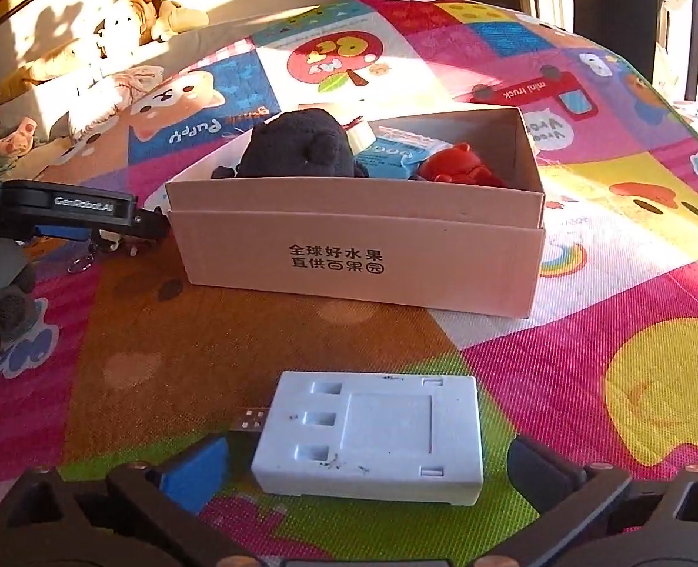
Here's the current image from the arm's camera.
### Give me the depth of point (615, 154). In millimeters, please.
Around 426 mm.

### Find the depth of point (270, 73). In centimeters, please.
Around 55.0 cm.

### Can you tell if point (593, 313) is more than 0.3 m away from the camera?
No.

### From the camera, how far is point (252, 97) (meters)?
Around 0.525 m.

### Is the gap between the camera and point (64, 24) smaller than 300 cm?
Yes.

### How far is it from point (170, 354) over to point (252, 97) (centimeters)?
Around 41.9 cm.

